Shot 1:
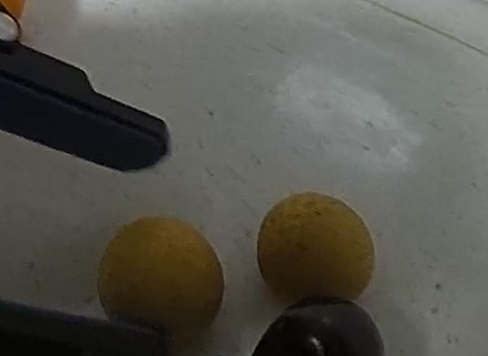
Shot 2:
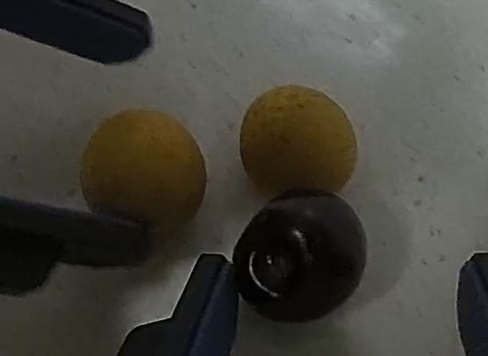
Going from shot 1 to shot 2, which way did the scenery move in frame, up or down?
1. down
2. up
2.
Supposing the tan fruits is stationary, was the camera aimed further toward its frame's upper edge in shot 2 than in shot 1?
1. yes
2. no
2.
